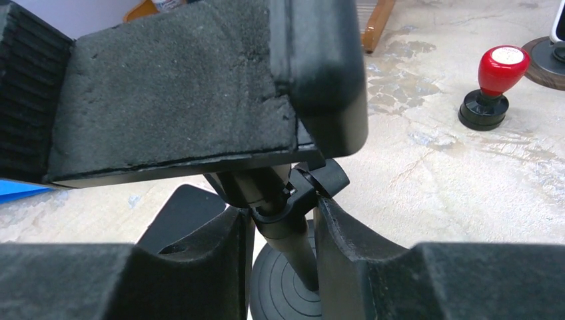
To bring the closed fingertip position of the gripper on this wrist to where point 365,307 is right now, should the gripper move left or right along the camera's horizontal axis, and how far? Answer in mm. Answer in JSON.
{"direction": "right", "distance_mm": 17}

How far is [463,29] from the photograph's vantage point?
1.288ft

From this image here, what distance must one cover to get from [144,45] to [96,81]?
0.014 metres

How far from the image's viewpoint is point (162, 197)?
328 mm

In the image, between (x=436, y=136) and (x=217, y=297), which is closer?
(x=217, y=297)

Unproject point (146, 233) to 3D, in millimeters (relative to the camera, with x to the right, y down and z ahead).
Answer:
(-141, 69, 288)

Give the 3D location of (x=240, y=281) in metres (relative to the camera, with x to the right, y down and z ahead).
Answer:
(-0.016, 0.038, 0.095)

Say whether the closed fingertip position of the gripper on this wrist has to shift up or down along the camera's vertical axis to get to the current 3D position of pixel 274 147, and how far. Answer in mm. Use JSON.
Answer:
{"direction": "up", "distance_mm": 18}

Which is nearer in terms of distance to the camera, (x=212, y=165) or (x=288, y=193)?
(x=212, y=165)

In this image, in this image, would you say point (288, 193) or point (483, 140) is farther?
point (483, 140)

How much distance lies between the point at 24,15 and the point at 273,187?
72mm

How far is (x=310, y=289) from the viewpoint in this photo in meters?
0.220

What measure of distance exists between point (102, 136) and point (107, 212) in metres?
0.325

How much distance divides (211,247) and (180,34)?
0.168ft

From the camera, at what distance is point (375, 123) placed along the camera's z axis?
32.7cm

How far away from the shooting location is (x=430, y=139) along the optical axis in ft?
0.984

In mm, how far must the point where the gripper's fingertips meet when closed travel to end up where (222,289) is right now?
81

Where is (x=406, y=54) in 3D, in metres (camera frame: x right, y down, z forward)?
(0.159, -0.148, 0.385)

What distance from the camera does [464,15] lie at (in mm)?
410

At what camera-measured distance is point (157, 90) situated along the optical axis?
2.39 inches

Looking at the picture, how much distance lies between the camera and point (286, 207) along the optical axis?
0.117 metres

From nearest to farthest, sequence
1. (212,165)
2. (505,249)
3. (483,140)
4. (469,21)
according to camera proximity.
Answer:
(505,249) → (212,165) → (483,140) → (469,21)

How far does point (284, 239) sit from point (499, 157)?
252 millimetres

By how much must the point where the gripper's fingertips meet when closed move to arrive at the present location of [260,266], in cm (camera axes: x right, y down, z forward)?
(-2.2, 7.2, 9.7)

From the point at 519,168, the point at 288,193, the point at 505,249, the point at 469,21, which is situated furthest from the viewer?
the point at 469,21

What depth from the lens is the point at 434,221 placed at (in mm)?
251

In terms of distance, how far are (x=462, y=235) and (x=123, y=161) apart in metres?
0.261
